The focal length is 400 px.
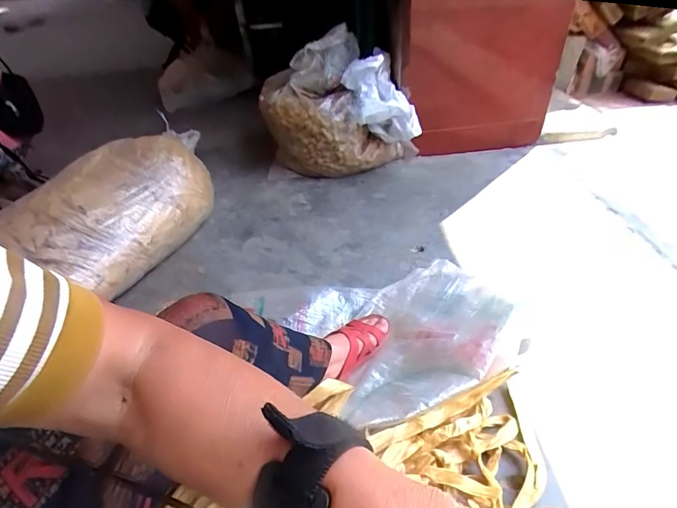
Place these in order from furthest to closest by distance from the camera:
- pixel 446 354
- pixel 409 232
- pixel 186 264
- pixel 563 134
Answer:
pixel 563 134
pixel 409 232
pixel 186 264
pixel 446 354

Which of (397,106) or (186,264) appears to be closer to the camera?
(186,264)

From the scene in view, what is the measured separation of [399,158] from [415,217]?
33.4 centimetres

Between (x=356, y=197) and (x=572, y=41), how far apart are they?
1.420m

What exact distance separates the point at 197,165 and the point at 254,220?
0.747 feet

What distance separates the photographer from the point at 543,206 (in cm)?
134.1

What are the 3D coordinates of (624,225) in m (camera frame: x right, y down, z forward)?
(0.816, -0.081, 1.153)

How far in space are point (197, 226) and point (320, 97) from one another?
0.587 m

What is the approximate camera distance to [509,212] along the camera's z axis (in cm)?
135.8

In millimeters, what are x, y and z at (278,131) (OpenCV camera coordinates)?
(-205, -421, 1384)

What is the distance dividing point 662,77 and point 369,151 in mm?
1619

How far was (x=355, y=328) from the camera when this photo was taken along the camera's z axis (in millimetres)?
800

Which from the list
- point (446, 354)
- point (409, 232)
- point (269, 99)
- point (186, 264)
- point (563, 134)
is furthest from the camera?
point (563, 134)

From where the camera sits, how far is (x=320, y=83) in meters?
1.374

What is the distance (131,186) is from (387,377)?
2.590 feet

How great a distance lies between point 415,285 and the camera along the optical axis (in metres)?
0.915

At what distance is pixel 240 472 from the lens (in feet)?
0.614

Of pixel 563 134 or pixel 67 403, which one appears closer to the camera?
pixel 67 403

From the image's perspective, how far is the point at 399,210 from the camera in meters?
1.218

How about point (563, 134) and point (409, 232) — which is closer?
point (409, 232)

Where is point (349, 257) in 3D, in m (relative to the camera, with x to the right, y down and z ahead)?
(0.030, 0.010, 1.055)

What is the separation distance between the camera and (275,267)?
1.048 m

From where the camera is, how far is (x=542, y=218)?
4.341ft
